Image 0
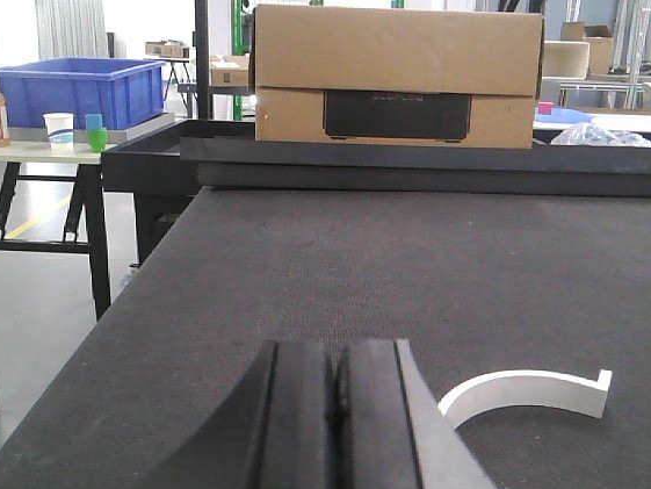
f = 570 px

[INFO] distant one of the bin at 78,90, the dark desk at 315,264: the bin
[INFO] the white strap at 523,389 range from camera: 40.6 cm
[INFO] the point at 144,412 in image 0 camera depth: 39.1 cm
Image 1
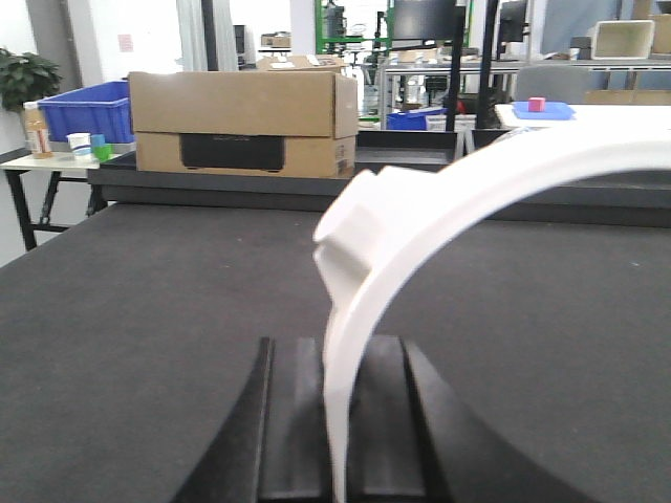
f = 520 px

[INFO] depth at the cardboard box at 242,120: 108.2 cm
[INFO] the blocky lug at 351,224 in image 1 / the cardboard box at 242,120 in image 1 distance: 103.6 cm
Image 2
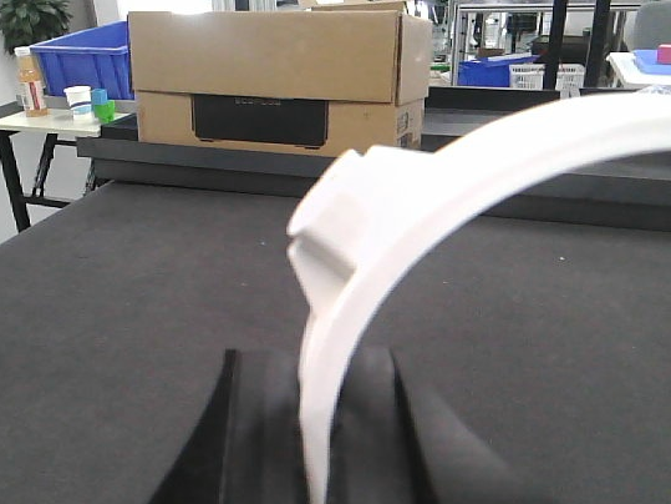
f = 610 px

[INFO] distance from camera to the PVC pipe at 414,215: 8.8 cm
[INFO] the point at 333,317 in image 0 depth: 51.9 cm
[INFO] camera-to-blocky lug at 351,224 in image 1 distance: 9.3 cm
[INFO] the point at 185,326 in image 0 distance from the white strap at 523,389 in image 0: 27.7 cm
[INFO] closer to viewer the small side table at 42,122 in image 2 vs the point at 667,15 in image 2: the small side table at 42,122 in image 2
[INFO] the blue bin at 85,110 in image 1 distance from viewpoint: 172.3 cm
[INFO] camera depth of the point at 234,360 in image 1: 64.1 cm
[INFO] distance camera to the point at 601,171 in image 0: 93.1 cm
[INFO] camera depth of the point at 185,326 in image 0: 50.0 cm
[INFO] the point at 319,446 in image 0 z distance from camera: 8.3 cm
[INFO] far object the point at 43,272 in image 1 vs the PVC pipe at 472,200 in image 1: the point at 43,272 in image 1
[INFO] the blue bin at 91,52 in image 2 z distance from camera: 161.0 cm
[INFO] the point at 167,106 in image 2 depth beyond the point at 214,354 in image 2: 39.1 cm
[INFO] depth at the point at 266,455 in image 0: 8.1 cm
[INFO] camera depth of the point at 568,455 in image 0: 36.0 cm
